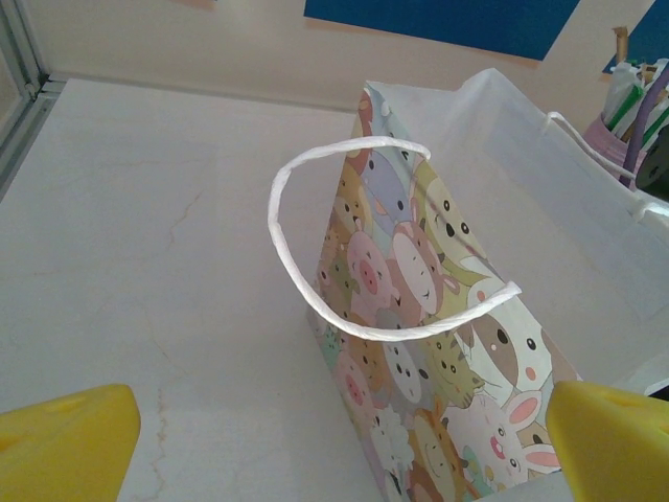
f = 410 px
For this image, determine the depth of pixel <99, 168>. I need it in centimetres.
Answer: 50.5 cm
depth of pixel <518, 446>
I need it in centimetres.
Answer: 17.2 cm
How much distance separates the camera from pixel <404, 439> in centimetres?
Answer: 27.5 cm
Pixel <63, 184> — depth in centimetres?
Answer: 47.9 cm
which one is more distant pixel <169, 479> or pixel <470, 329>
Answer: pixel <169, 479>
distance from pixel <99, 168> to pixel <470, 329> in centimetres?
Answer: 49.7 cm
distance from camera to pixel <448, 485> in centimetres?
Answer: 23.3 cm
